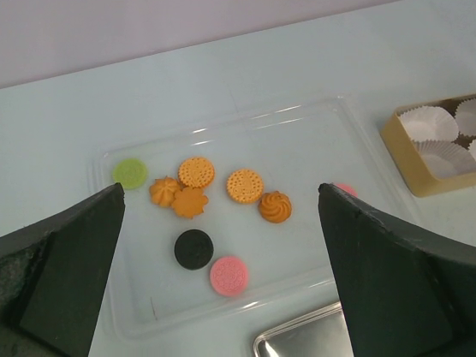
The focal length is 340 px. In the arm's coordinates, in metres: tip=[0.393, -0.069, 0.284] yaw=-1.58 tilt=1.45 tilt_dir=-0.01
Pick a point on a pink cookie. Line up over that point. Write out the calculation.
Pink cookie: at (229, 276)
Going straight down, the gripper lands at: (224, 298)
Offset right in the picture ≈ 0.007 m
Offset up in the picture ≈ 0.022 m
Picture right, in the arm's axes = (cos(yaw), sin(yaw)) = (cos(-1.58), sin(-1.58)) = (-0.009, -1.000)
Picture up, in the arm's axes = (-sin(yaw), cos(yaw)) = (1.000, -0.009)
Move = offset right * picture right + offset up * picture up = 0.007 * (-0.009, -1.000) + 0.022 * (1.000, -0.009) = (0.022, -0.007) m
New position = tip + move = (0.393, -0.069) + (0.022, -0.007) = (0.415, -0.076) m
Length of the move = sqrt(0.022^2 + (-0.007)^2) = 0.023 m
Lined up before the move (within 0.02 m)? 0.023 >= 0.02, so no
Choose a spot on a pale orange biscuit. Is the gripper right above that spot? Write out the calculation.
Pale orange biscuit: at (244, 183)
Going straight down, the gripper lands at: (224, 298)
Offset right in the picture ≈ 0.027 m
Offset up in the picture ≈ 0.136 m
Picture right, in the arm's axes = (cos(yaw), sin(yaw)) = (cos(-1.58), sin(-1.58)) = (-0.009, -1.000)
Picture up, in the arm's axes = (-sin(yaw), cos(yaw)) = (1.000, -0.009)
Move = offset right * picture right + offset up * picture up = 0.027 * (-0.009, -1.000) + 0.136 * (1.000, -0.009) = (0.136, -0.028) m
New position = tip + move = (0.393, -0.069) + (0.136, -0.028) = (0.529, -0.097) m
Length of the move = sqrt(0.136^2 + (-0.028)^2) = 0.139 m
Lined up (within 0.02 m)? 0.139 >= 0.02, so no
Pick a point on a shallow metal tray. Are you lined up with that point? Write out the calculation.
Shallow metal tray: at (318, 333)
Going straight down, the gripper lands at: (224, 298)
Offset right in the picture ≈ 0.101 m
Offset up in the picture ≈ -0.036 m
Picture right, in the arm's axes = (cos(yaw), sin(yaw)) = (cos(-1.58), sin(-1.58)) = (-0.009, -1.000)
Picture up, in the arm's axes = (-sin(yaw), cos(yaw)) = (1.000, -0.009)
Move = offset right * picture right + offset up * picture up = 0.101 * (-0.009, -1.000) + (-0.036) * (1.000, -0.009) = (-0.037, -0.101) m
New position = tip + move = (0.393, -0.069) + (-0.037, -0.101) = (0.356, -0.170) m
Length of the move = sqrt((-0.037)^2 + (-0.101)^2) = 0.108 m
Lined up (within 0.02 m)? 0.108 >= 0.02, so no
